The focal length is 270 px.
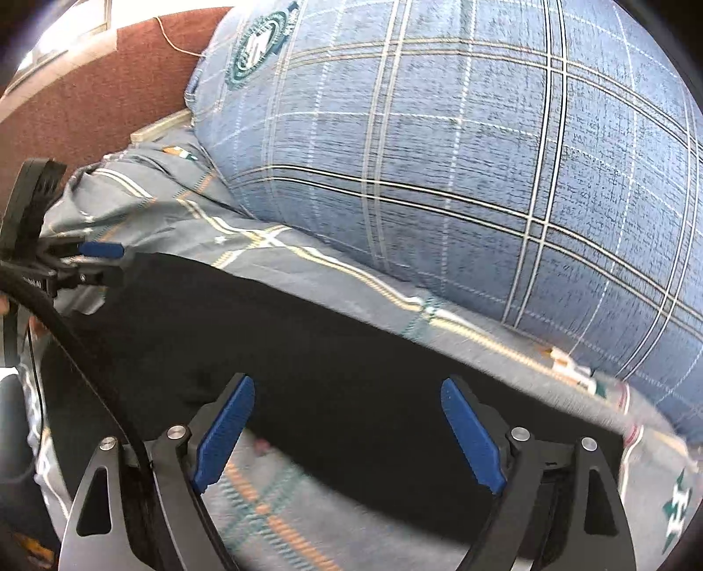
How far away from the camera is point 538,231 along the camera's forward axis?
17.0 cm

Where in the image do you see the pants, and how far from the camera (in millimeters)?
(308, 352), 183 millimeters

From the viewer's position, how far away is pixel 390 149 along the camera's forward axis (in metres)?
0.217

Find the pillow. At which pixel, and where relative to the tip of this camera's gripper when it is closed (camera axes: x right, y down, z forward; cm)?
(483, 154), offset (10.7, -15.3, 4.4)

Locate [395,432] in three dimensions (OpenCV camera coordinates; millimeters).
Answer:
(27, 76, 142)

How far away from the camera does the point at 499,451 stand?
61 millimetres

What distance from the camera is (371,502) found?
0.113 meters

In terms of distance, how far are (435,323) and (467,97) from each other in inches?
7.67

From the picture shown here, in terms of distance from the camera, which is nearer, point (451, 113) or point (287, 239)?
point (451, 113)

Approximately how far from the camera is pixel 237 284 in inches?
9.22

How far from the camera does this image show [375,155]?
22.7 cm

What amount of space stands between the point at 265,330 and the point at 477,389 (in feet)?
0.514

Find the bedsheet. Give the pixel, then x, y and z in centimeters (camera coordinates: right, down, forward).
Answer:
(273, 527), at (-4.0, 12.1, 10.2)

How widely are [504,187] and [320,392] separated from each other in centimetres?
20.4

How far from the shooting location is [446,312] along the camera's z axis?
0.218 meters

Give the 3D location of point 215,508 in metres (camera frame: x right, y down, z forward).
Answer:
(-0.077, 0.119, 0.106)

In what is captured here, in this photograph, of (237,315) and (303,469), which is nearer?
(303,469)

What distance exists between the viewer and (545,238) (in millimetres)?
168

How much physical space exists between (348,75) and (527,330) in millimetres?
309

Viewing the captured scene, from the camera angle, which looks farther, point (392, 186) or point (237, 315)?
point (392, 186)
